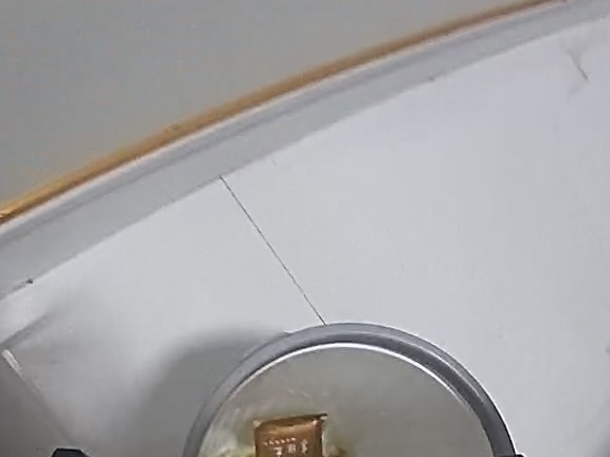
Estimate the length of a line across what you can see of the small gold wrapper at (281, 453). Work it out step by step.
Real size ≈ 5.3 cm
Opposite edges: (256, 455), (323, 450)
Apparent size = √((323 − 256)² + (455 − 450)²) = 67 px
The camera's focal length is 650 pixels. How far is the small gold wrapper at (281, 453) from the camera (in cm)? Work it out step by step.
Distance from the camera = focal length × real size / apparent size = 650 × 5.3 / 67 = 51.4 cm
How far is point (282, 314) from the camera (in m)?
0.594
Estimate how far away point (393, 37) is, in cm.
56.7
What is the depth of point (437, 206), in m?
0.665
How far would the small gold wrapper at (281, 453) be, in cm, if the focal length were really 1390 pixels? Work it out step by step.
Distance from the camera = focal length × real size / apparent size = 1390 × 5.3 / 67 = 110.0 cm
